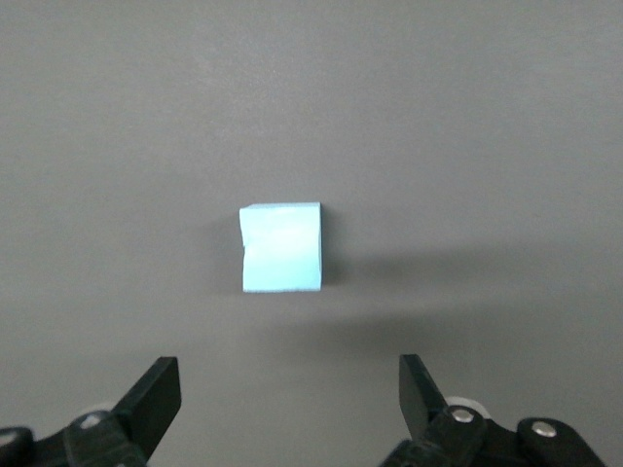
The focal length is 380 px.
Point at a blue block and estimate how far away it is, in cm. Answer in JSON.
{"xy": [282, 242], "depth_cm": 27.5}
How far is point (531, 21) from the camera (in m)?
0.30
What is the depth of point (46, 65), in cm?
31.8
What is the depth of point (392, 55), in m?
0.31
